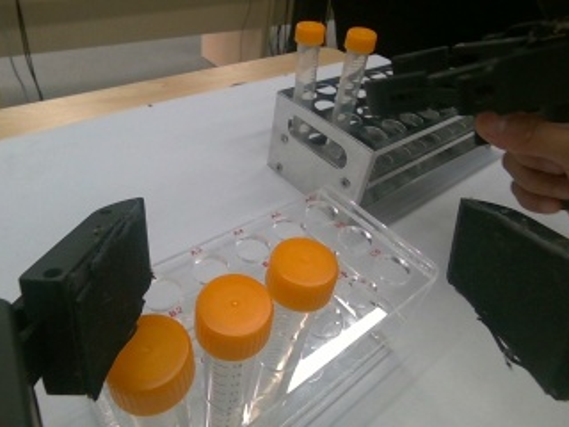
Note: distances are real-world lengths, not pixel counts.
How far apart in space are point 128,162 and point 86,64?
2.15 m

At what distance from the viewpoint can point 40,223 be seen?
26.7 centimetres

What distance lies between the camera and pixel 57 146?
337mm

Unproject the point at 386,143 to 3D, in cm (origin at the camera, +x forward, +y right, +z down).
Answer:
(27.3, 7.0, -4.9)

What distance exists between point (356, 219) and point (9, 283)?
21.4cm

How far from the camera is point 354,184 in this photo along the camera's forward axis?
28.9 cm

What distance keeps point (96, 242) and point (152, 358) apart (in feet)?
0.10

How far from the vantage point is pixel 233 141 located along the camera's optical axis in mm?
385

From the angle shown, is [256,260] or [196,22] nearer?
[256,260]

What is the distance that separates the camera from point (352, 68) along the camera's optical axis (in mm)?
289

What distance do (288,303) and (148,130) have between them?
319 millimetres

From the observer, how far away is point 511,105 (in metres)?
0.21

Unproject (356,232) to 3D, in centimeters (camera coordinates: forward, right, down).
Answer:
(20.5, 3.7, 1.0)

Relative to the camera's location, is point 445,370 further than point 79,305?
Yes

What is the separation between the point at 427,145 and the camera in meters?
0.33

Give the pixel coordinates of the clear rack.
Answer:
[379, 267]

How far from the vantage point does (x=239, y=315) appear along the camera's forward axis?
3.83 inches

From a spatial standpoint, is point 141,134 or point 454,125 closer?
point 454,125
